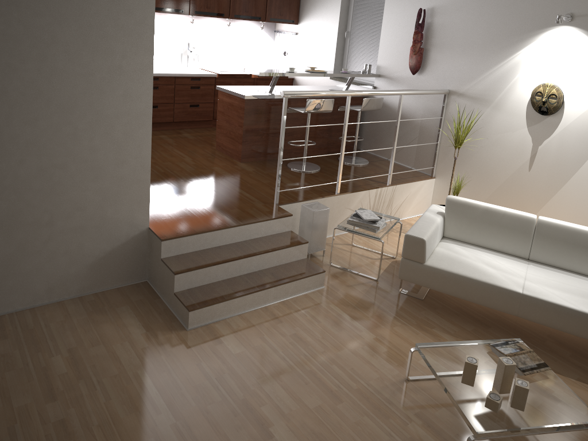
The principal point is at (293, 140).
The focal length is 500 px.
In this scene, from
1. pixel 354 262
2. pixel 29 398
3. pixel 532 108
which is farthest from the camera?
pixel 532 108

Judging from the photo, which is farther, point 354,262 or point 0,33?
point 354,262

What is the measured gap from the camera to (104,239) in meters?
3.70

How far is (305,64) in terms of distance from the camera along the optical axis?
782cm

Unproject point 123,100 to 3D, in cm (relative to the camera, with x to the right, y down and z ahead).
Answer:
(-120, -28, 354)

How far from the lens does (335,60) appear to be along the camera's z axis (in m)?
7.28

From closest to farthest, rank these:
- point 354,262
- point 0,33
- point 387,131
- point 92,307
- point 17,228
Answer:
point 0,33, point 17,228, point 92,307, point 354,262, point 387,131

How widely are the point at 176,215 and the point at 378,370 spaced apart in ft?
6.50

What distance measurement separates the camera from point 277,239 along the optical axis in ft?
13.9

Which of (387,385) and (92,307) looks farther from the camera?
(92,307)

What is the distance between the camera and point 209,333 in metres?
3.41

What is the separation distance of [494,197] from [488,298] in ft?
6.31

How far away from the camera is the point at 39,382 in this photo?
2.83 metres

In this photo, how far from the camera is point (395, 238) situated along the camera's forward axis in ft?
17.2

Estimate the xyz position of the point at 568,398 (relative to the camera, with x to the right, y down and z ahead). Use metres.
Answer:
(1.49, 1.41, 2.73)

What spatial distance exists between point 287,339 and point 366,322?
0.64 metres

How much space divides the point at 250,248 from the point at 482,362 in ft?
6.08

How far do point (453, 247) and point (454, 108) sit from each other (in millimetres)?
2024

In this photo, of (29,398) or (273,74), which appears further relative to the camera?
(273,74)

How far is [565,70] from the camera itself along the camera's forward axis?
470 centimetres

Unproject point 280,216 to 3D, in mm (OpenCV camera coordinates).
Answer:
(-117, 663, 4343)

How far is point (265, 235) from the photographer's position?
4.28 m

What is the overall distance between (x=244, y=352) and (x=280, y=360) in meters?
0.24
